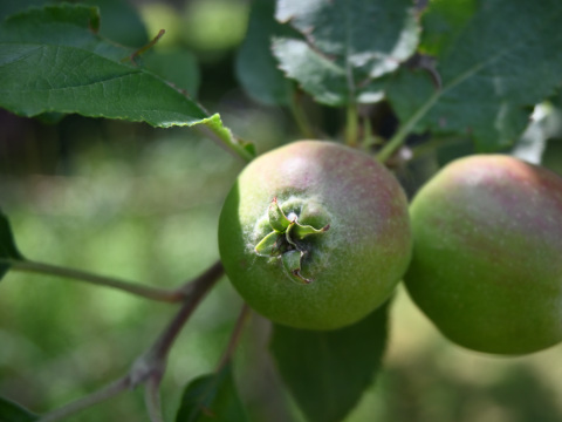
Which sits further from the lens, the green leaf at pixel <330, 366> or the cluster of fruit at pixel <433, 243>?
green leaf
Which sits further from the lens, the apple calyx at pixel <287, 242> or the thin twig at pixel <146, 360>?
thin twig
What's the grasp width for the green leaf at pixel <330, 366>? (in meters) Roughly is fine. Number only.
0.03
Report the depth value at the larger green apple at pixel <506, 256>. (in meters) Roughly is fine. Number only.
0.18
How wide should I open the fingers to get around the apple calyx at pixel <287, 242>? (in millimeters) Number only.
15
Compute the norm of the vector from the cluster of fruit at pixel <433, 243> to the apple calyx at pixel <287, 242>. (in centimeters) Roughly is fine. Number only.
4
